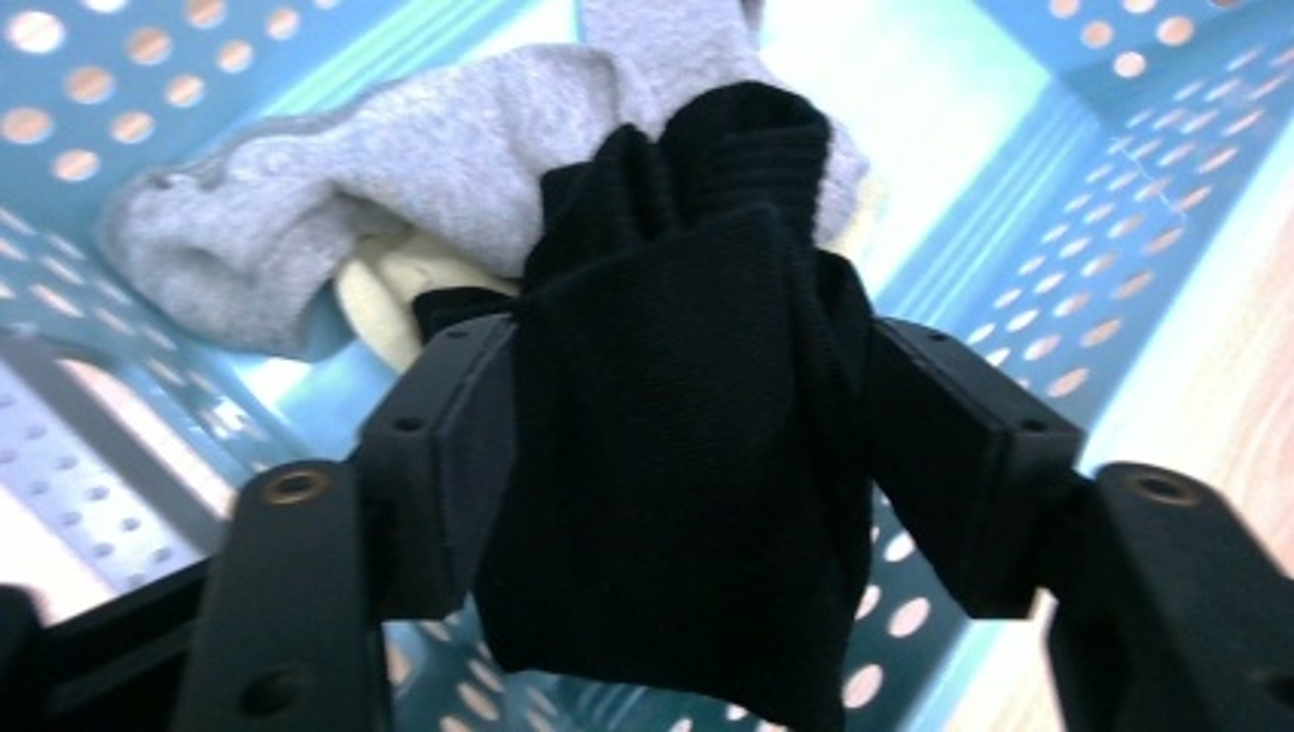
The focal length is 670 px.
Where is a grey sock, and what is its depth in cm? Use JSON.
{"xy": [337, 199], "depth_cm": 15.9}
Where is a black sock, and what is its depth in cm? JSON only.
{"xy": [688, 443], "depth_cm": 10.9}
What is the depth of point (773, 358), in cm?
9.7
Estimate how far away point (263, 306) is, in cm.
16.0
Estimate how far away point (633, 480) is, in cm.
11.5
